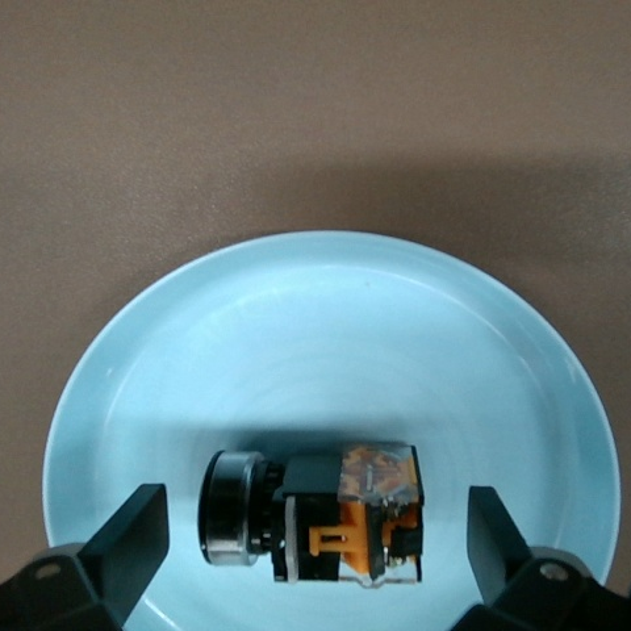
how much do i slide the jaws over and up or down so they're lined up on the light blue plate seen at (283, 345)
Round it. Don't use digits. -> One centimetre left, five centimetres up
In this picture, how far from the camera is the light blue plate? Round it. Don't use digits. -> Seventeen centimetres
